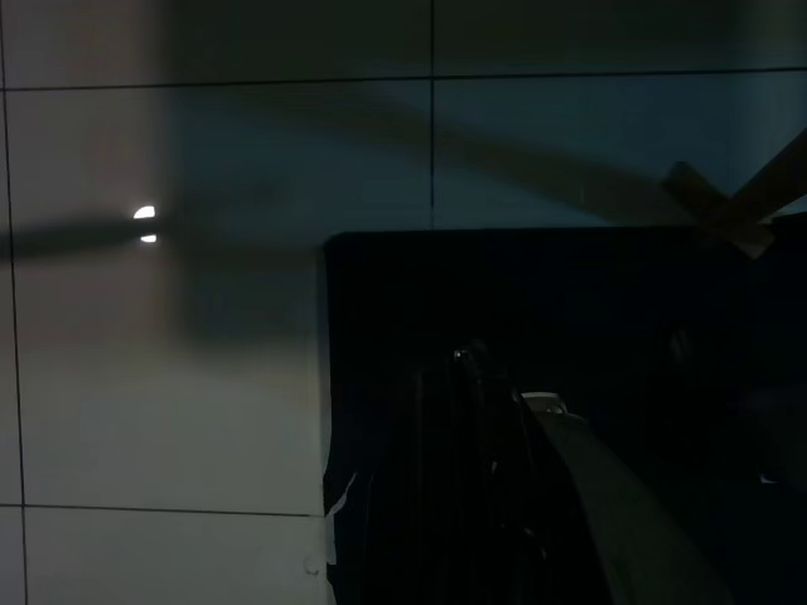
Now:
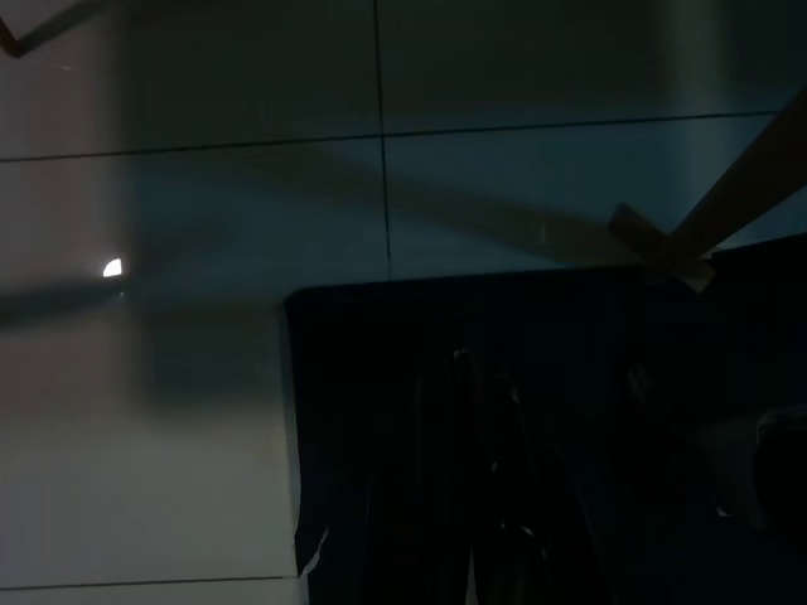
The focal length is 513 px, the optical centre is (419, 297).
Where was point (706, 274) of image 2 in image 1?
[765, 239]
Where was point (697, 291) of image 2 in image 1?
[753, 257]
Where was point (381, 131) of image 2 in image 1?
[431, 73]
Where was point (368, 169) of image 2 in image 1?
[415, 113]
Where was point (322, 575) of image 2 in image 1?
[347, 518]
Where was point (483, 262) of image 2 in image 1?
[529, 216]
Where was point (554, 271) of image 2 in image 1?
[602, 228]
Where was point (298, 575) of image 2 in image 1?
[324, 514]
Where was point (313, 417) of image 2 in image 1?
[347, 363]
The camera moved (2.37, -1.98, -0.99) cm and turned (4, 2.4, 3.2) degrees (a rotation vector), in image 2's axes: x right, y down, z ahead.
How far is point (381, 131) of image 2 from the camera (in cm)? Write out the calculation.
Same point in image 1: (431, 73)
Lens distortion: small
Corrected for the turn = (431, 73) rotated by (-4, -2.4, -3.2) degrees = (398, 115)
Shift in x = 398 - 381 = 17 px
Pixels from centre = 398 - 419 = -21 px
Depth = (focal length × move right - pixels from centre × move ahead) / shift = (513 × 2.37 - (-21) × (-0.99)) / 17 = (1215.81 - 20.79) / 17 = 1195.02 / 17 = 70.3 cm
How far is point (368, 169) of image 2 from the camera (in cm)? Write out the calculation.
Same point in image 1: (415, 113)
Lens distortion: small
Corrected for the turn = (415, 113) rotated by (-4, -2.4, -3.2) degrees = (385, 153)
Shift in x = 385 - 368 = 17 px
Pixels from centre = 385 - 419 = -34 px
Depth = (focal length × move right - pixels from centre × move ahead) / shift = (513 × 2.37 - (-34) × (-0.99)) / 17 = (1215.81 - 33.66) / 17 = 1182.15 / 17 = 69.5 cm
